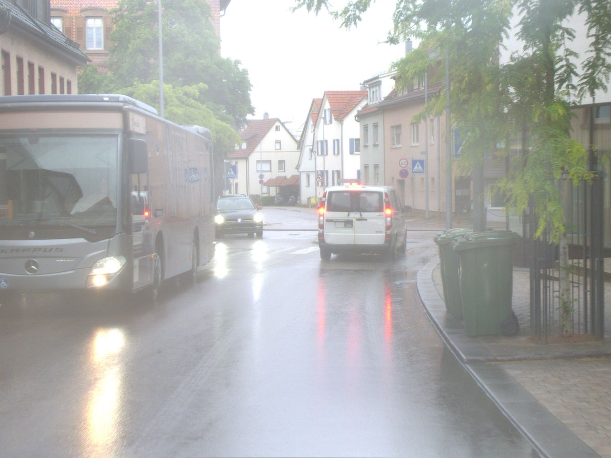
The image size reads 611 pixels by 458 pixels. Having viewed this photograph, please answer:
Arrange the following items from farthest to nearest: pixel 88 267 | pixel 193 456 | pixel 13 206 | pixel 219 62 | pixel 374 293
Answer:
pixel 219 62, pixel 374 293, pixel 13 206, pixel 88 267, pixel 193 456

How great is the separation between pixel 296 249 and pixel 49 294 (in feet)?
65.9

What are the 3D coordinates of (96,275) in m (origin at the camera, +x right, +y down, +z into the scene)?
(-2.75, 0.61, 17.19)

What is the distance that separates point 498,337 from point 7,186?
22.9 feet

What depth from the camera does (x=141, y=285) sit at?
56.9 ft

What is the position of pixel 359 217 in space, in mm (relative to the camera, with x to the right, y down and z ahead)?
(1277, -276, 31282)

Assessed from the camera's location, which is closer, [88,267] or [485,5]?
[485,5]

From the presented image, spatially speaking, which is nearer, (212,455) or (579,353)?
(212,455)

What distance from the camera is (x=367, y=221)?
31231mm

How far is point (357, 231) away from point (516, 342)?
1787 cm

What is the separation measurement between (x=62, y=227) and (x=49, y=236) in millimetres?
200

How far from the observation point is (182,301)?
64.2 ft

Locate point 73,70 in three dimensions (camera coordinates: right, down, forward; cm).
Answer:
(-810, -553, 4564)

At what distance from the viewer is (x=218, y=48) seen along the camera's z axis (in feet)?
205

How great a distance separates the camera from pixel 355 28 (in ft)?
46.4

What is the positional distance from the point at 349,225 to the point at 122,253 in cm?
1443

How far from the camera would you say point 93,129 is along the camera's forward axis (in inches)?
686

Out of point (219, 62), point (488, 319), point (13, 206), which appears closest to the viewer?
point (488, 319)

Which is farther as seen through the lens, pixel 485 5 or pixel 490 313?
pixel 490 313

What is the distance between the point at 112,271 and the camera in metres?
17.3

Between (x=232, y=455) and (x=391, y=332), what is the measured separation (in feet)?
77.1

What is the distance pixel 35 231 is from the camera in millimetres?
17166

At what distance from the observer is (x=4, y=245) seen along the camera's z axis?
1722cm
